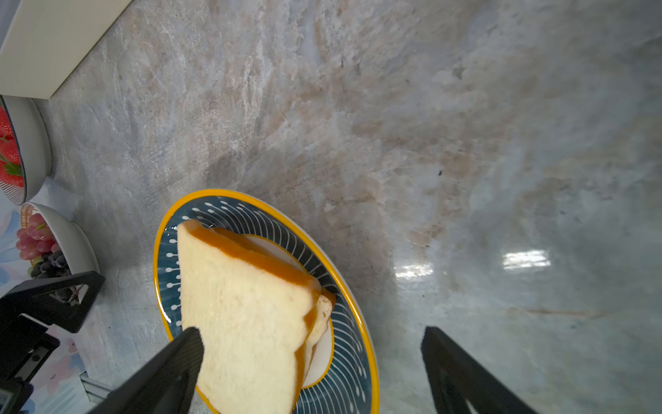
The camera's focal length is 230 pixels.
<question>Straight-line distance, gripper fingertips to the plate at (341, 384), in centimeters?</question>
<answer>It's 11 centimeters.</answer>
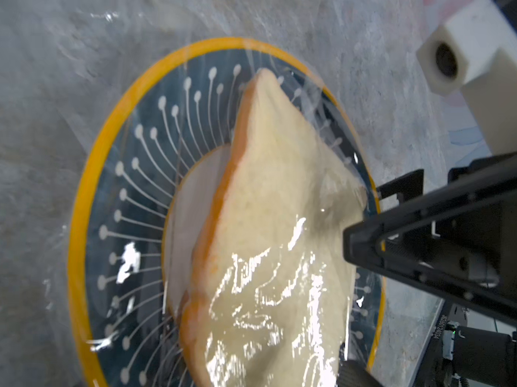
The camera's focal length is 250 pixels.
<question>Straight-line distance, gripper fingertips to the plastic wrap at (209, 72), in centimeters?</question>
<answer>It's 12 centimeters.</answer>
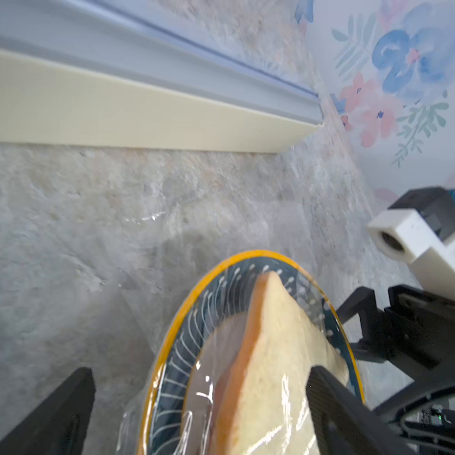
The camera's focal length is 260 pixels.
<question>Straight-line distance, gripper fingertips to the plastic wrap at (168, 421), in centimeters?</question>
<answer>It's 4 centimeters.</answer>
